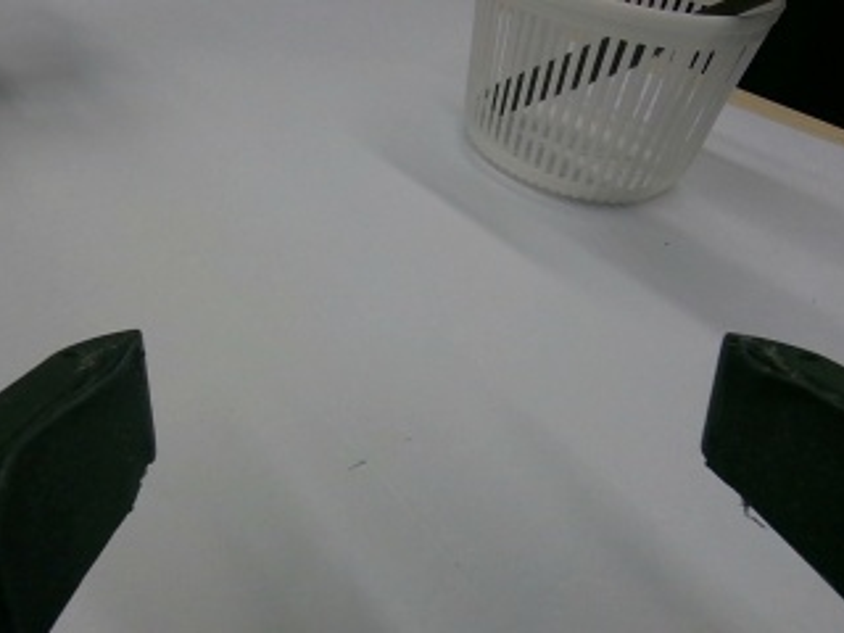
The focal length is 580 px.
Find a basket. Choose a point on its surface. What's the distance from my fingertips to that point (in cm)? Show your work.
Where the fingertips would meet: pixel (424, 349), depth ≈ 11.2 cm
Basket: pixel (602, 75), depth ≈ 25.0 cm
Forward = object depth - fingertip depth = 25.0 - 11.2 = 13.8 cm
Right of the fingertips ≈ 8.9 cm
Down from the fingertips ≈ -11.2 cm
Total distance = sqrt(forward^2 + right^2 + down^2) = sqrt(13.8^2 + 8.9^2 + (-11.2)^2) = 19.9 cm
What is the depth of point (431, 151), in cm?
32.5
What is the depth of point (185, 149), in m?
0.31
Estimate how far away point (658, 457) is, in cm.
18.8
